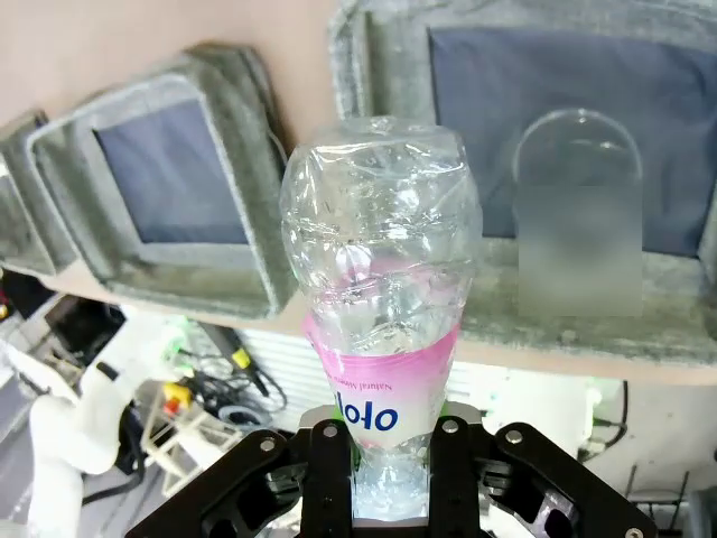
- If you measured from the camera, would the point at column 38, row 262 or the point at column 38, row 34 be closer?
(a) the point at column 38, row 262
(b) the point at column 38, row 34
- b
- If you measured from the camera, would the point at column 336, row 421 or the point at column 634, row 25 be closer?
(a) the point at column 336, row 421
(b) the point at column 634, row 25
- a
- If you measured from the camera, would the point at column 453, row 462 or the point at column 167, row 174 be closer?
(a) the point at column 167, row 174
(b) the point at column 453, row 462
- b
